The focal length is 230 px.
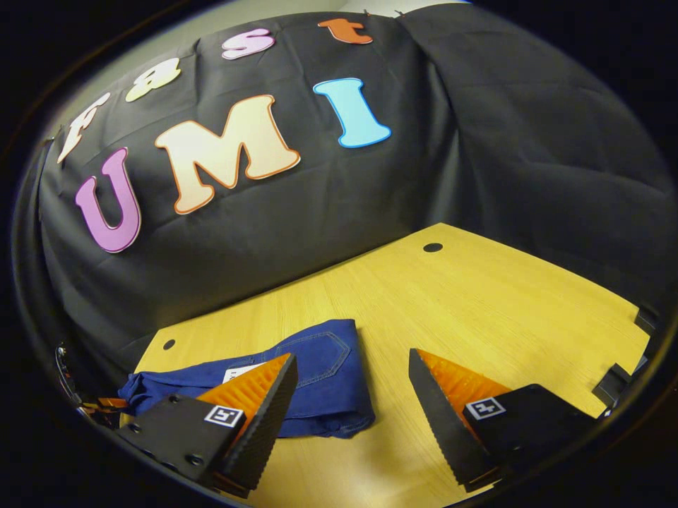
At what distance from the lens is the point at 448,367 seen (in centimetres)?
10.9

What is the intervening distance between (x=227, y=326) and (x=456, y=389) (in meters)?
0.592

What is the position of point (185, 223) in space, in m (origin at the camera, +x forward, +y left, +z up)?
(0.511, 0.416, 0.096)

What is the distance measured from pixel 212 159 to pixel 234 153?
6.2 cm

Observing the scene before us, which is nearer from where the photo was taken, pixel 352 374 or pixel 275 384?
pixel 275 384

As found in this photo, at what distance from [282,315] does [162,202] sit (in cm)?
48.1

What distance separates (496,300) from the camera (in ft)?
1.100

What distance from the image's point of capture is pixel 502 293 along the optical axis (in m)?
0.344

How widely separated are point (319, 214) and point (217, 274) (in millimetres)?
354

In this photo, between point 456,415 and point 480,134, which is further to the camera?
point 480,134

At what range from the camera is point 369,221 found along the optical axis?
68.1cm

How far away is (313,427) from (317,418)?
0.018 meters

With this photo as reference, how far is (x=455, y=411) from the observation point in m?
0.066

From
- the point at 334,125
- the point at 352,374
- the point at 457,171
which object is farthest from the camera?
the point at 457,171

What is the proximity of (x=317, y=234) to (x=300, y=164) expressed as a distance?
0.227 metres

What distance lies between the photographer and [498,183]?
0.720m

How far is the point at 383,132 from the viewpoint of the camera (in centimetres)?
59.9

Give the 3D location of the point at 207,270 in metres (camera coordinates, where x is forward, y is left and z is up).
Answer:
(0.576, 0.376, -0.051)

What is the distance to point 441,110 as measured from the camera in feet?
2.096

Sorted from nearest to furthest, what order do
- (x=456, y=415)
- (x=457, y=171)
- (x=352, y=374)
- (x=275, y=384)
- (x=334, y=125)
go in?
(x=456, y=415) < (x=275, y=384) < (x=352, y=374) < (x=334, y=125) < (x=457, y=171)

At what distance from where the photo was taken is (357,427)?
20.3 cm

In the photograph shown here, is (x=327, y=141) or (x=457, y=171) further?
(x=457, y=171)

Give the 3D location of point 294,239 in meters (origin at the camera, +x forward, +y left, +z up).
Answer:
(0.624, 0.124, 0.046)
